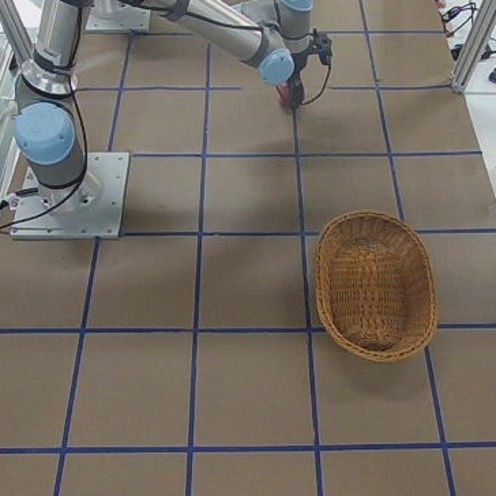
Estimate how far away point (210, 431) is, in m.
0.959
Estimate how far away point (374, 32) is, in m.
1.540
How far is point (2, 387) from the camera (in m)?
1.004
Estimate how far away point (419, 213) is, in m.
1.204
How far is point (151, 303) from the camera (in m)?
1.094
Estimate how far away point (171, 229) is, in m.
1.189
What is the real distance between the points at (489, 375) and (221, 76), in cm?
103.8
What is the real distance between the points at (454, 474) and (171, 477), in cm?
51.8
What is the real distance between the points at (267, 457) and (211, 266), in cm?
42.4
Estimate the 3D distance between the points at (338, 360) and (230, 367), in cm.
22.0
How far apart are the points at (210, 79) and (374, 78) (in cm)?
46.9
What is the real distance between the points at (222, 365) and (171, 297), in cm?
19.2
